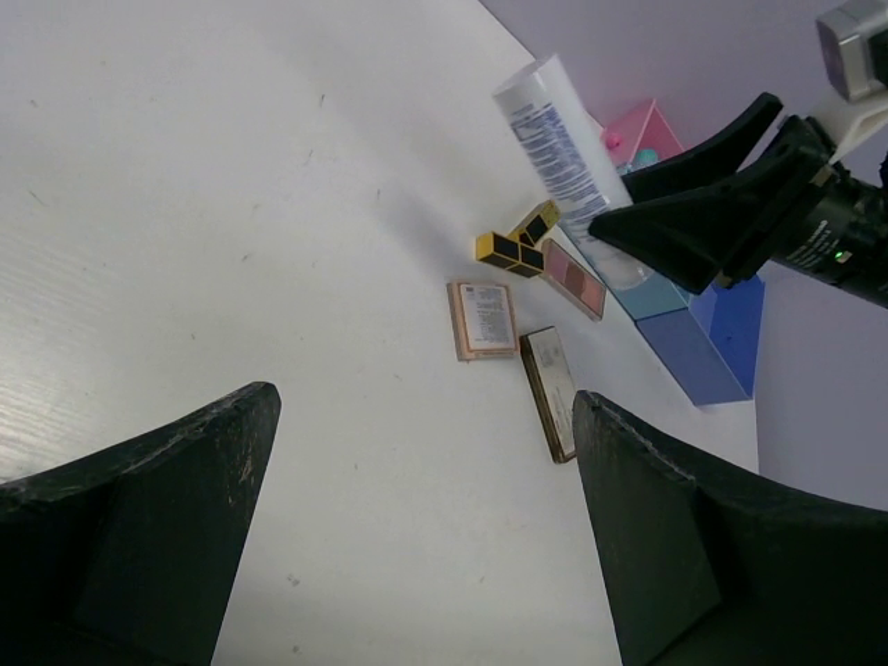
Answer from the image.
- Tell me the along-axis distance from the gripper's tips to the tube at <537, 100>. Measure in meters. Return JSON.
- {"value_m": 0.225}
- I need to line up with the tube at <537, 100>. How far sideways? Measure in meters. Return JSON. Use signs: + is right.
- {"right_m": 0.059}
